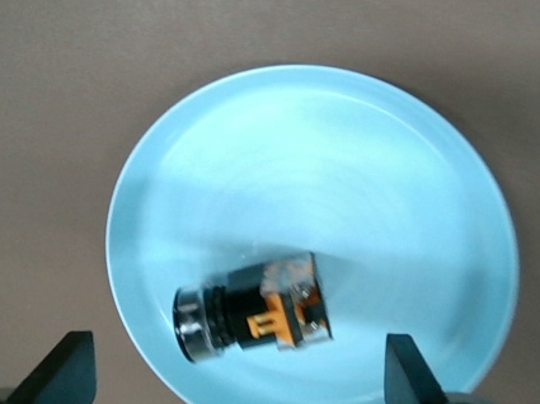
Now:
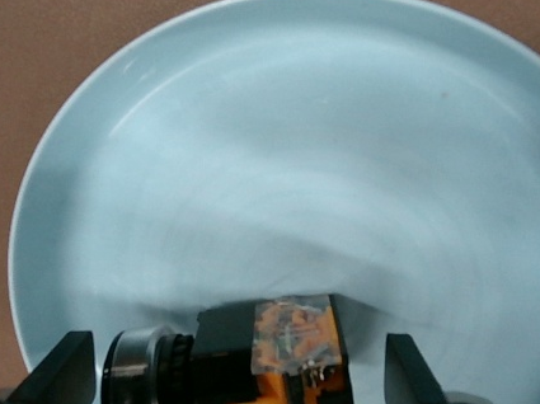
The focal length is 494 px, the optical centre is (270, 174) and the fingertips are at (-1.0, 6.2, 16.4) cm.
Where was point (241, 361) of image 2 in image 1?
[254, 291]
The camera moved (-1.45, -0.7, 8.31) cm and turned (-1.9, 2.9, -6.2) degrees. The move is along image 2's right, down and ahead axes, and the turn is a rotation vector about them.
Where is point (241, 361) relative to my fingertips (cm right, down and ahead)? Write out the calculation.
In image 1: (254, 291)
Lens distortion: small
Without the rotation = (254, 291) rotated by (1.9, -2.9, 6.2) degrees = (218, 270)
Parallax in y = 270 − 361 = -91 px
Pixels from centre = 270 − 174 = 96 px
Depth = (focal length × move down − pixels from centre × move ahead) ÷ parallax = (494 × (-0.7) − 96 × 8.31) ÷ (-91) = (-345.8 − 797.76) ÷ (-91) = -1143.56 ÷ (-91) = 12.6 cm
Right of the camera = (x − centre x) × depth ÷ focal length = (241 − 270) × 12.6 ÷ 494 = -0.7 cm
Down from the camera = (y − centre y) × depth ÷ focal length = (361 − 174) × 12.6 ÷ 494 = 4.8 cm
From the fingertips = (right, down, depth) − fingertips = (-0.7, 4.8, 12.6) − (-1.0, 6.2, 16.4) = (0.3, -1.4, -3.8) cm
Between the fingers? maybe
